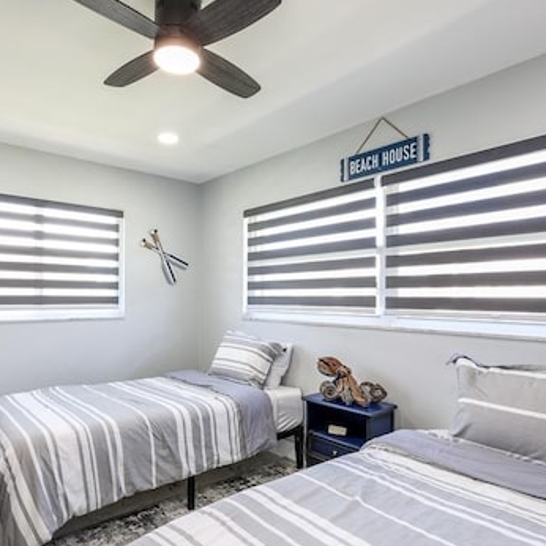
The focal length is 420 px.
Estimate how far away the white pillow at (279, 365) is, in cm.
345.9
